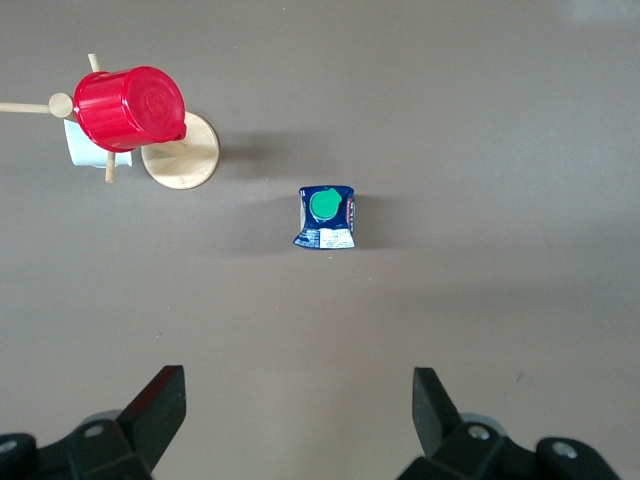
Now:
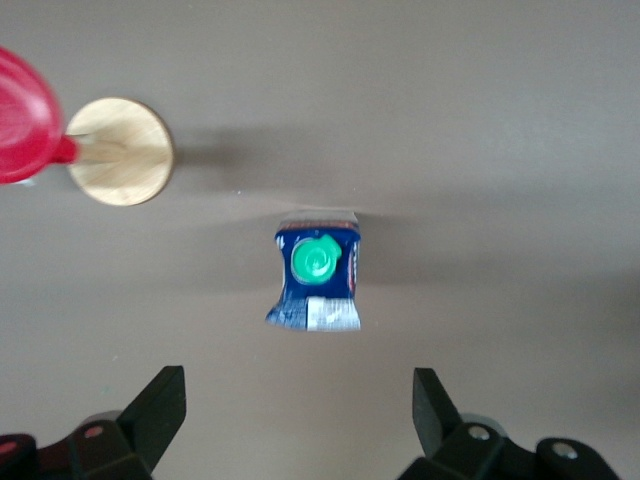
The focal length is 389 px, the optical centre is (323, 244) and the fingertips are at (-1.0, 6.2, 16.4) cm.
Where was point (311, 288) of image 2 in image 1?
[322, 222]
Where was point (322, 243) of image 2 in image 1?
[329, 194]
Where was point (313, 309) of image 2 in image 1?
[323, 236]
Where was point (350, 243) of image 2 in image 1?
[347, 194]
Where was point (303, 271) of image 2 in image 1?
[317, 212]
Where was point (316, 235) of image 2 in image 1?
[325, 189]
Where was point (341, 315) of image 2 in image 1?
[341, 239]
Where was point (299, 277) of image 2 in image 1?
[314, 215]
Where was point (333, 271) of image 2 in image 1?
[336, 211]
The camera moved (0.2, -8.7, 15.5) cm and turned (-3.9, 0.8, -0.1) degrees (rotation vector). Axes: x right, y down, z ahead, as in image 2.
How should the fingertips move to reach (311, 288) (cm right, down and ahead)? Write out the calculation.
Match in image 1: (322, 222)
Lens distortion: small
With the camera's turn undone = (322, 222) rotated by (3.9, -0.8, 0.1) degrees = (317, 195)
Parallax in y = 195 − 288 = -93 px
Pixels from centre = 195 − 244 = -49 px
Depth = (focal length × move down − pixels from centre × move ahead) / parallax = (389 × (-8.7) − (-49) × 15.5) / (-93) = (-3384.3 − (-759.5)) / (-93) = -2624.8 / (-93) = 28.2 cm
Right of the camera = (x − centre x) × depth / focal length = (311 − 323) × 28.2 / 389 = -0.9 cm
Down from the camera = (y − centre y) × depth / focal length = (288 − 244) × 28.2 / 389 = 3.2 cm
Offset = (right, down, depth) − fingertips = (-0.9, 3.2, 28.2) − (-1.0, 6.2, 16.4) = (0.1, -3.0, 11.8) cm
Is that point where the fingertips would close? no
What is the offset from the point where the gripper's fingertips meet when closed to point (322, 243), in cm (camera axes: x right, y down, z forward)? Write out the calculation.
Match in image 1: (329, 194)
Lens distortion: small
With the camera's turn undone = (329, 194) rotated by (3.9, -0.8, 0.1) degrees = (324, 167)
Parallax in y = 167 − 243 = -76 px
Pixels from centre = 167 − 244 = -77 px
Depth = (focal length × move down − pixels from centre × move ahead) / parallax = (389 × (-8.7) − (-77) × 15.5) / (-76) = (-3384.3 − (-1193.5)) / (-76) = -2190.8 / (-76) = 28.8 cm
Right of the camera = (x − centre x) × depth / focal length = (322 − 323) × 28.8 / 389 = -0.1 cm
Down from the camera = (y − centre y) × depth / focal length = (243 − 244) × 28.8 / 389 = -0.1 cm
Offset = (right, down, depth) − fingertips = (-0.1, -0.1, 28.8) − (-1.0, 6.2, 16.4) = (0.9, -6.3, 12.4) cm
Is that point where the fingertips would close? no
